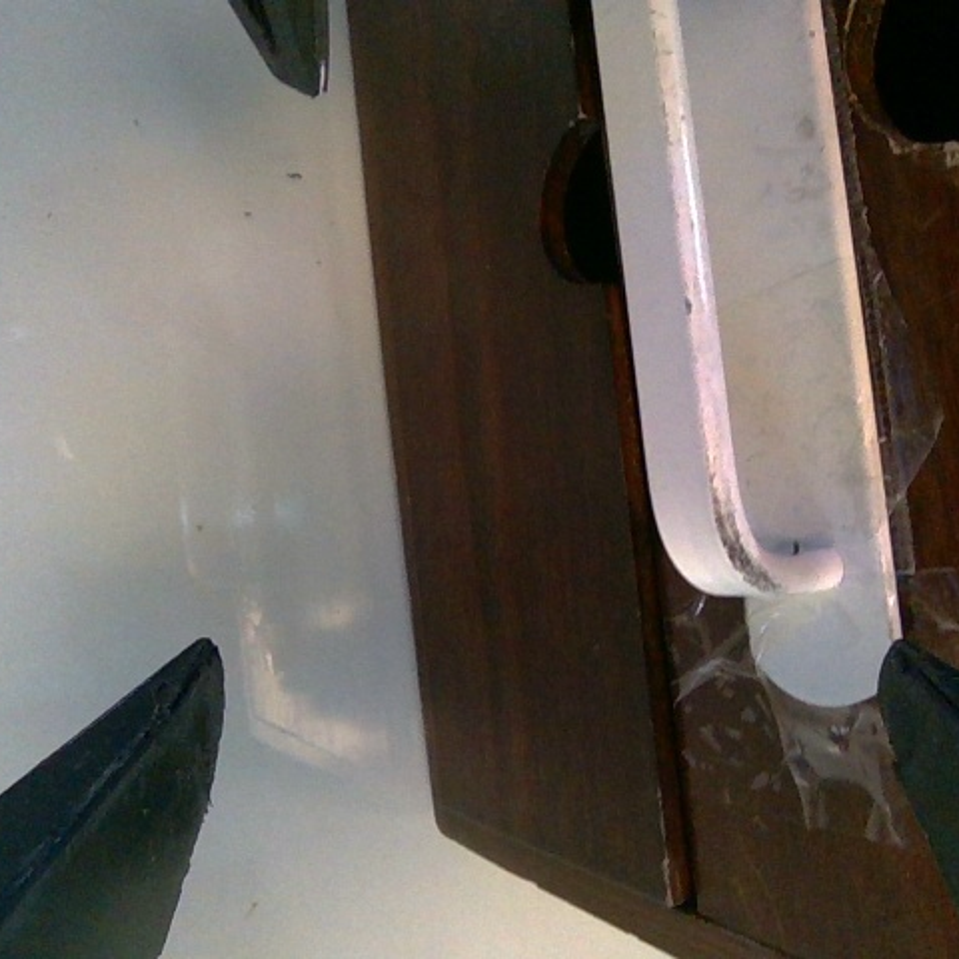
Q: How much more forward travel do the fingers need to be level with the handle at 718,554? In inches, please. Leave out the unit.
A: 1.0
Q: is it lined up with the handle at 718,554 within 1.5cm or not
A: No
